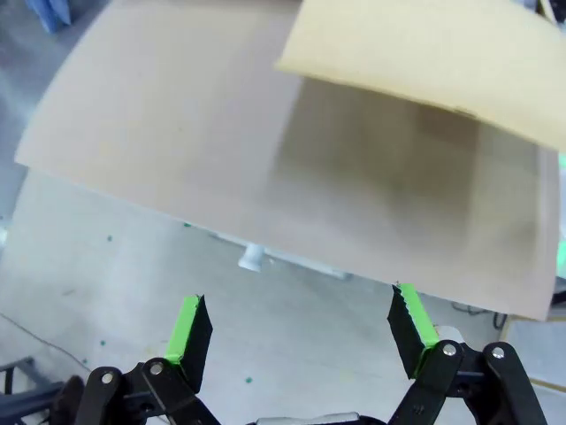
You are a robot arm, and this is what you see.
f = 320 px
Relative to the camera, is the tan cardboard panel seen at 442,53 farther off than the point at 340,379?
no

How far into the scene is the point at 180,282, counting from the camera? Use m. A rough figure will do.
approximately 1.02 m

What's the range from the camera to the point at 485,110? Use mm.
approximately 151 mm

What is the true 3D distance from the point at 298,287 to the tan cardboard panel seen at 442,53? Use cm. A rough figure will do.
approximately 89 cm

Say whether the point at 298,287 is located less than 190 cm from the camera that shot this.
yes

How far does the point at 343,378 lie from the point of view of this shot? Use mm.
approximately 928 mm

